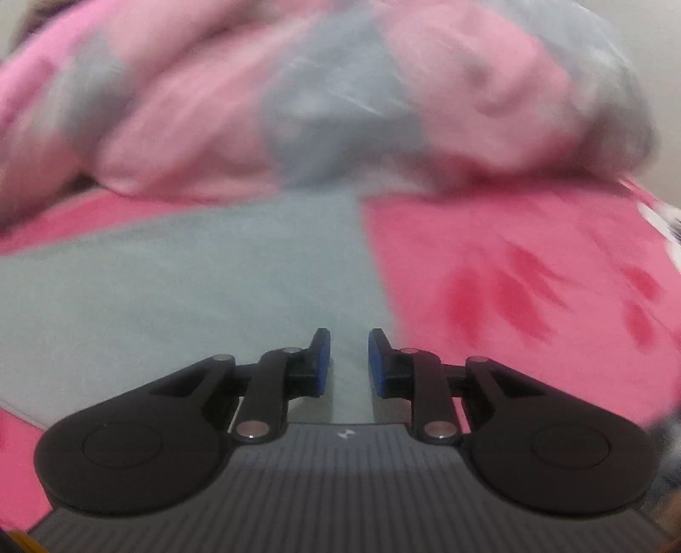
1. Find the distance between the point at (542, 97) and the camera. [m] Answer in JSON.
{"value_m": 0.243}
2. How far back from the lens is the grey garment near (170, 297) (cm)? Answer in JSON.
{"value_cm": 17.5}
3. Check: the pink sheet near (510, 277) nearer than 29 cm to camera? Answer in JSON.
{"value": true}
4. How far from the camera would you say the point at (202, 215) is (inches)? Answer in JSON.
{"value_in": 9.4}
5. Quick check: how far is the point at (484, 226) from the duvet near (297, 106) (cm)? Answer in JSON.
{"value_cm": 18.6}
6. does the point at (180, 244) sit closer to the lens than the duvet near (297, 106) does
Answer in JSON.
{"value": true}
